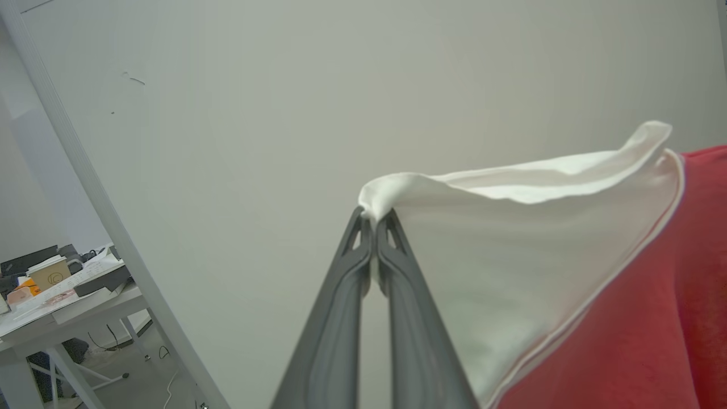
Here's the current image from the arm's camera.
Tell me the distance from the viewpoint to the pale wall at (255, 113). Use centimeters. About 38.7 cm
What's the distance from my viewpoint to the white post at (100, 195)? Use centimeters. About 38.3 cm
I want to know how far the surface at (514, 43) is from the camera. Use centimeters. About 41.1 cm
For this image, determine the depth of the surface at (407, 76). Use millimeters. About 401 mm
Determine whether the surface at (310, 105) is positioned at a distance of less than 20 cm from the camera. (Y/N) N
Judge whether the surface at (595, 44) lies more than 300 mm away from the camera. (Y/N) Y
